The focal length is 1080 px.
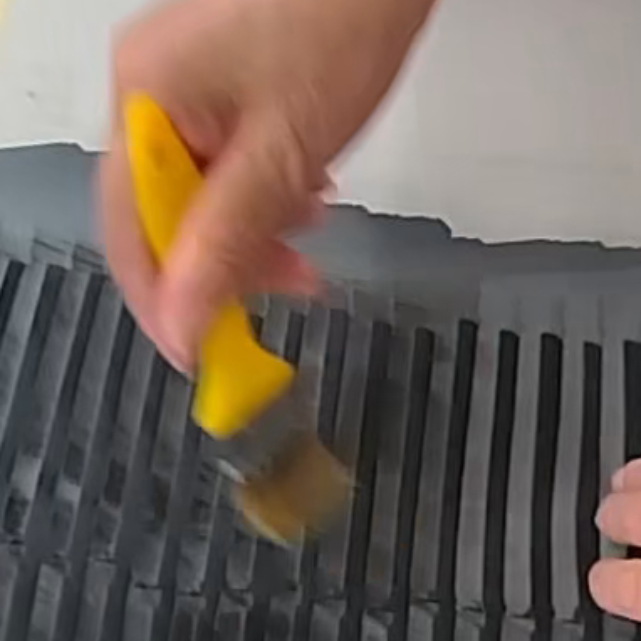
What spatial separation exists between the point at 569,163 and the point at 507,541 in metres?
0.17

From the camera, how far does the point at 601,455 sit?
404mm

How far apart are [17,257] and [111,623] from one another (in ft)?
0.52

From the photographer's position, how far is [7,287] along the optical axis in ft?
1.47

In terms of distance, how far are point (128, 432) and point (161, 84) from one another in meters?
0.16

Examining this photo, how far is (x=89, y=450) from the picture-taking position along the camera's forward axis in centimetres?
41.0

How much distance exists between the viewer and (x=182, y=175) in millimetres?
299

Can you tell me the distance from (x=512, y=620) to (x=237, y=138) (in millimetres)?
190

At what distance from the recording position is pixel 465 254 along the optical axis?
439mm

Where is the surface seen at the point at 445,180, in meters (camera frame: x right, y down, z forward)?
(0.053, -0.058, 0.456)

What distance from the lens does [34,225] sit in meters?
0.46

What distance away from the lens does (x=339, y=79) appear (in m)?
0.30

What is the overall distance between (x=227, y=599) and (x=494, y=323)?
0.495 feet

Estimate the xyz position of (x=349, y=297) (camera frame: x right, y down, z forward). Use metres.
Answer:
(0.012, -0.009, 0.436)

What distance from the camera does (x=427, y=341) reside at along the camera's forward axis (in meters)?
0.43

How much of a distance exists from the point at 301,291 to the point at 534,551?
0.13m

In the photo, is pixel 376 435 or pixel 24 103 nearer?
pixel 376 435

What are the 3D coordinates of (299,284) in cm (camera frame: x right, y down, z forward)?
(-0.6, -1.1, 34.2)

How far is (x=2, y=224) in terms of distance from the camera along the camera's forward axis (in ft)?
1.52
